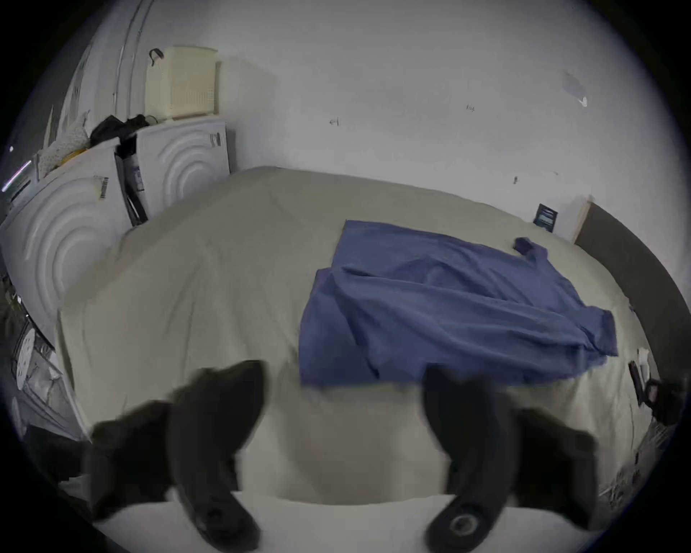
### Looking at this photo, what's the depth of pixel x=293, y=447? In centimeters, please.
approximately 13 cm

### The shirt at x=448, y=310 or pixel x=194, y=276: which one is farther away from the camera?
pixel x=194, y=276

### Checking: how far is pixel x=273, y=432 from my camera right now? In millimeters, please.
approximately 136 mm

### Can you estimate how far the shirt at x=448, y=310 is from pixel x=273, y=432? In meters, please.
approximately 0.21 m

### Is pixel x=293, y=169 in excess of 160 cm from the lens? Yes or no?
no

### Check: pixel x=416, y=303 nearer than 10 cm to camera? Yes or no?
no

